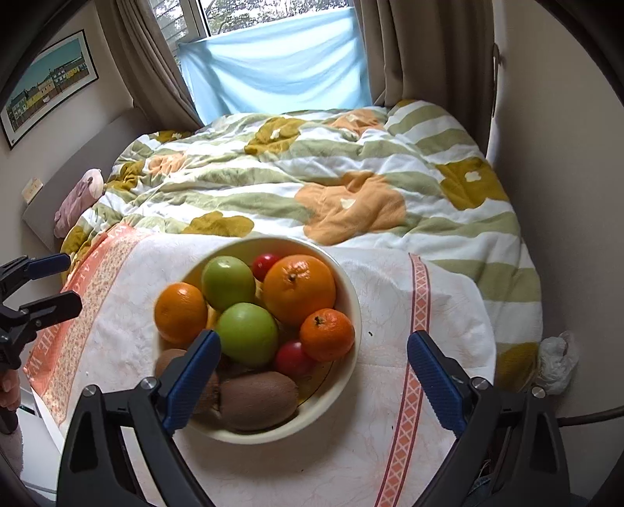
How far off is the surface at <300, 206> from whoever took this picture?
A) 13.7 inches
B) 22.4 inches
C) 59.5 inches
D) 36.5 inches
B
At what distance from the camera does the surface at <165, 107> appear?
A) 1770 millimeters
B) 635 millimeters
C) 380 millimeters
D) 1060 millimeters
D
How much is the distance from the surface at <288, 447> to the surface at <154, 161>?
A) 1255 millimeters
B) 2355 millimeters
A
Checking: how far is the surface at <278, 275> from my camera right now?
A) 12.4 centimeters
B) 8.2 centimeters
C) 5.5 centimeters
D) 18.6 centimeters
D
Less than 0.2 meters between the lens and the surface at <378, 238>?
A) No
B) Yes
A
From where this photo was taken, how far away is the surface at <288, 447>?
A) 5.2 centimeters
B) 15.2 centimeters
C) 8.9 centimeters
B
